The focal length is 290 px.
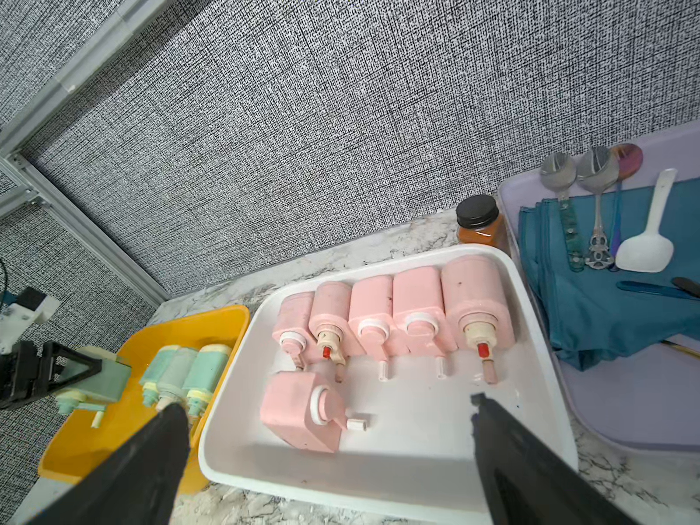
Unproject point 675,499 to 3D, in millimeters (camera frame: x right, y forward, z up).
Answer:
(220, 221, -150)

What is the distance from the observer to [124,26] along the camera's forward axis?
42.2 centimetres

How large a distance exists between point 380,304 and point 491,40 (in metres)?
0.391

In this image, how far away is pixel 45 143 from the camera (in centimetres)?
61.9

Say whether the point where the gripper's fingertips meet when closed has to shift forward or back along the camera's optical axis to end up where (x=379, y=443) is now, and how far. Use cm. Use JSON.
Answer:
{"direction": "forward", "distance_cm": 22.3}

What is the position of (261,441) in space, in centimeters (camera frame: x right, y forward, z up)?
(-11.5, 37.8, -21.6)

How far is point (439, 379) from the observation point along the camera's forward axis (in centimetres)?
33.9

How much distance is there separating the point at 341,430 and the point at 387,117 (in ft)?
1.490

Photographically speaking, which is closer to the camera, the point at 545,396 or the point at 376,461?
the point at 545,396

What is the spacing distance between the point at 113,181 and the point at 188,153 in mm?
241

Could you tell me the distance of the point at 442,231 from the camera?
520mm

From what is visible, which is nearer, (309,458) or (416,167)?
(309,458)

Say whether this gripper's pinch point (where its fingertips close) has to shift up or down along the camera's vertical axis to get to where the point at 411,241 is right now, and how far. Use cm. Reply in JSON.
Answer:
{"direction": "up", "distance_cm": 8.4}

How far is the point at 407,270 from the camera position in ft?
1.200

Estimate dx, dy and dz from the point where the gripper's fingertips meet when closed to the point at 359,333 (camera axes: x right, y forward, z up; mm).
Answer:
(17, 253, -29)

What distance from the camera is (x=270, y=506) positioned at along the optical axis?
0.326m

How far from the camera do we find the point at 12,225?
2.041ft

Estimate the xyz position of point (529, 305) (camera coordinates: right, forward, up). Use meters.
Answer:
(0.161, 0.280, -0.035)

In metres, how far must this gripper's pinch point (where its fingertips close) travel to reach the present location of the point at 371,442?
0.264

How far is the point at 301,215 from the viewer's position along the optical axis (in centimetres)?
65.3

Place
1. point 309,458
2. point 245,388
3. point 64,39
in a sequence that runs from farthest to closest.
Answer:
point 64,39, point 245,388, point 309,458

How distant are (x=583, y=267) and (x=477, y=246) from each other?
4.84 inches

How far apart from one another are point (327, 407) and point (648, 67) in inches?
23.42

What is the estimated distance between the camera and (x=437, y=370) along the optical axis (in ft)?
1.080

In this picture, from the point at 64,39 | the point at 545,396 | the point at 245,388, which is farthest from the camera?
the point at 64,39

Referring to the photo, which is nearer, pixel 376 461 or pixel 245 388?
pixel 376 461

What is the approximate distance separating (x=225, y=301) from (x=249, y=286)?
0.224 ft
